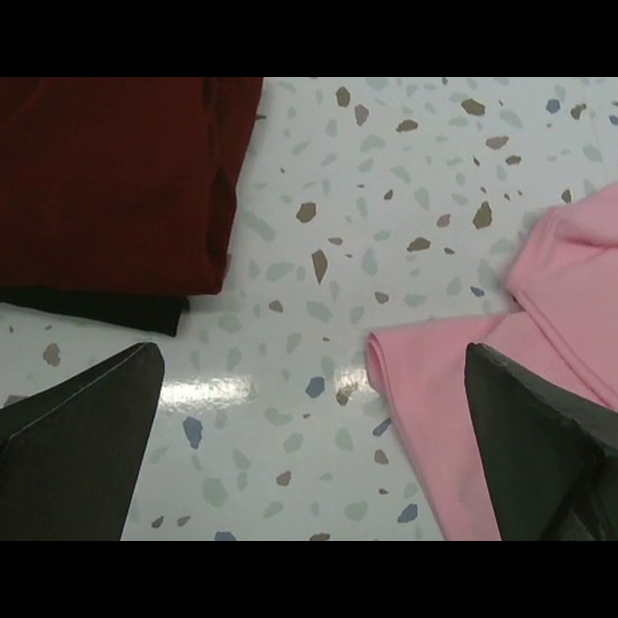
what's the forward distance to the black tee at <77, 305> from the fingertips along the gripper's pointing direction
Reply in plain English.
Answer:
For the fingertips to be even with the black tee at <77, 305>, the arm must advance 5.6 inches.
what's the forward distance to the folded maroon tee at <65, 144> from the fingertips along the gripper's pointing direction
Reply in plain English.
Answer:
Counting only the direction the gripper points, the folded maroon tee at <65, 144> is ahead of the jaw tips by 8.7 inches.
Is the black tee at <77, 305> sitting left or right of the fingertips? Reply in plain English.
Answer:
To center on the black tee at <77, 305>, the arm must translate left.
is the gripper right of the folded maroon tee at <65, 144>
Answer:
Yes.
